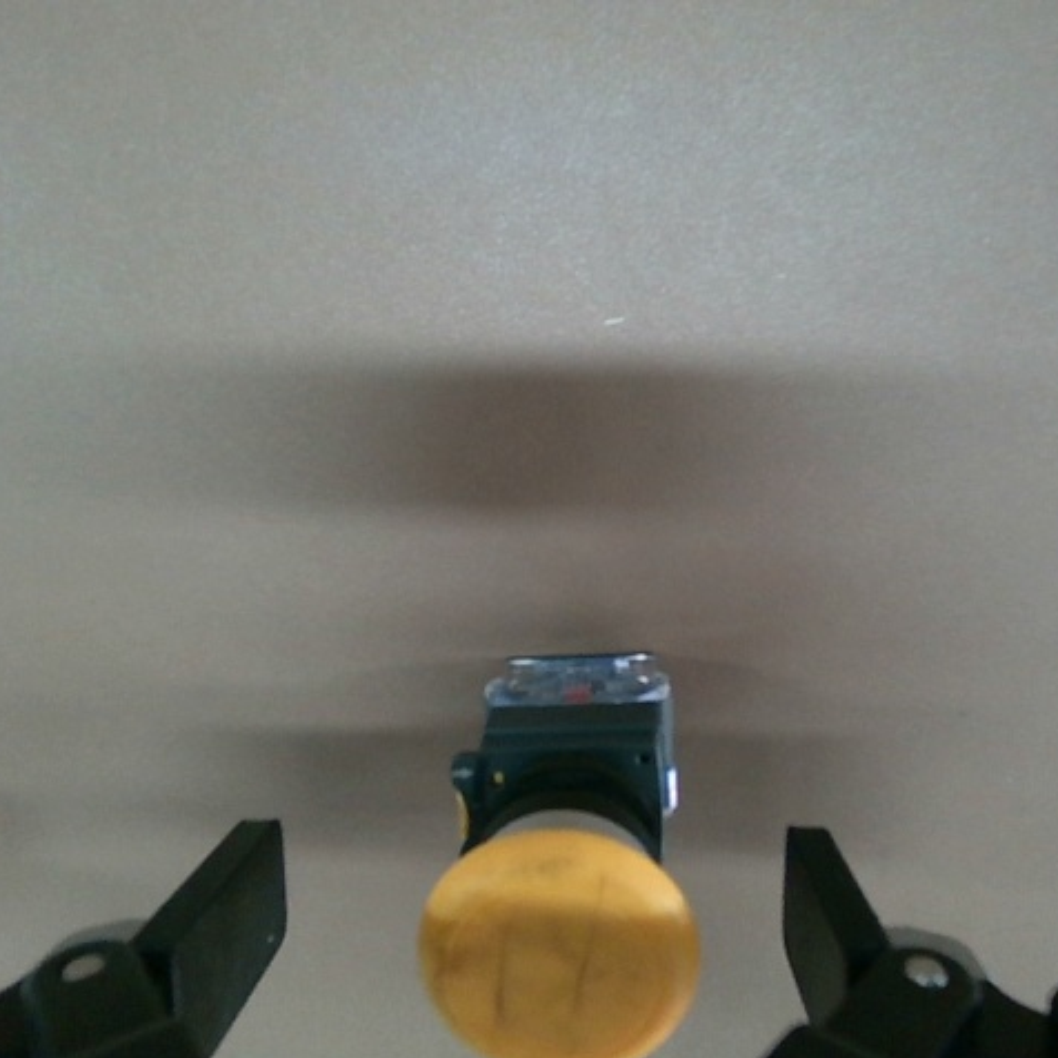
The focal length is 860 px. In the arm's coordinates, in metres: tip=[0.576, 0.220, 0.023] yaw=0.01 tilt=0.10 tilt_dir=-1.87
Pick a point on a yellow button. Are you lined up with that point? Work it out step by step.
Yellow button: pixel (561, 956)
Where the gripper would land: (542, 850)
Error right in the image ≈ 0.007 m
Error up in the image ≈ 0.017 m, ignoring height (the point only appears below the landing spot because of the viewpoint)
Image right, in the arm's axes = (cos(yaw), sin(yaw)) = (cos(0.01), sin(0.01)) = (1.000, 0.010)
Image up, in the arm's axes = (-sin(yaw), cos(yaw)) = (-0.010, 1.000)
Move = error right × image right + error up × image up = 0.007 × (1.000, 0.010) + 0.017 × (-0.010, 1.000) = (0.007, 0.017) m
Goal = tip + move = (0.576, 0.220) + (0.007, 0.017) = (0.583, 0.237) m
Distance to move = √(0.007² + 0.017²) = 0.018 m
Lined up (within 0.02 m)? 0.018 < 0.02, so yes
